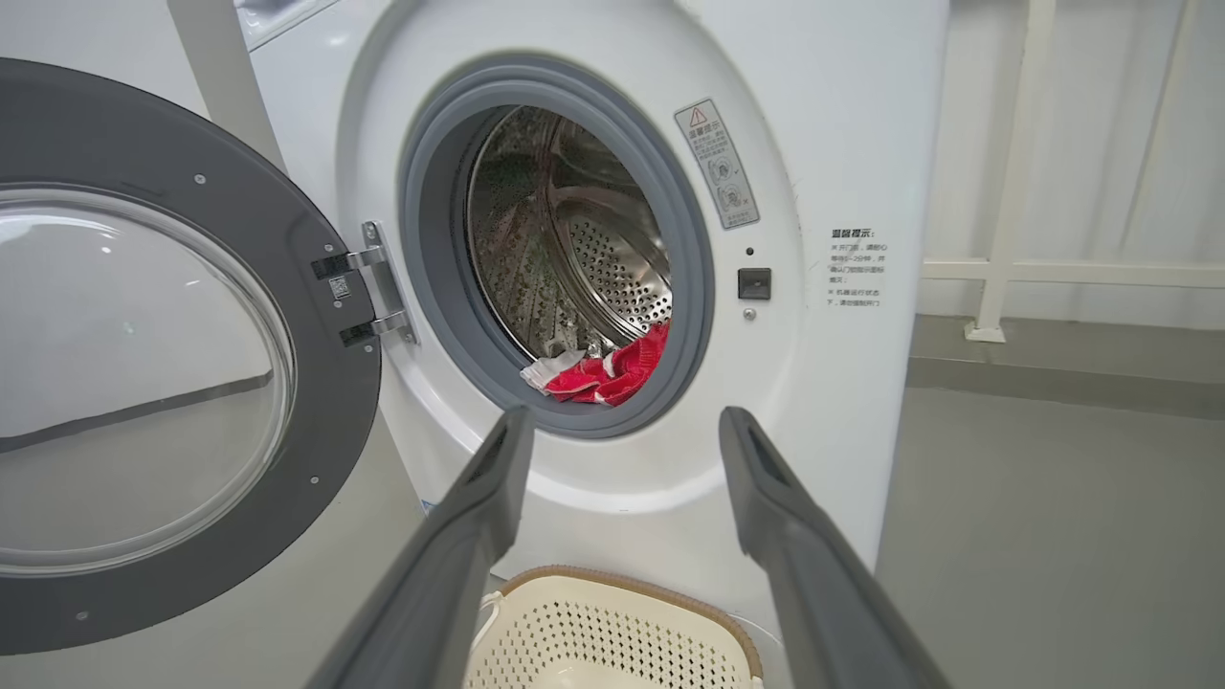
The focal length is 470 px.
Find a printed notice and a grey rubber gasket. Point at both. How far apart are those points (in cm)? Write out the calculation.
Printed notice: pixel (857, 250), depth ≈ 27.1 cm
Grey rubber gasket: pixel (500, 82), depth ≈ 35.1 cm
Difference in the image plane ≈ 27.0 cm
Depth difference = 35.1 − 27.1 = 8.0 cm
Distance = √(difference in the image plane² + depth difference²) = √(27.0² + 8.0²) = 28.2 cm
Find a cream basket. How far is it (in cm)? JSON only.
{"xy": [593, 630], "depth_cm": 53.5}
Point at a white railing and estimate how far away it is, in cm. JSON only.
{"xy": [997, 269], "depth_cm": 91.2}
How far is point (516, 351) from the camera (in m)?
0.57
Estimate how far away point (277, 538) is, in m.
0.46
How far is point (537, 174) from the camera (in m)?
0.70
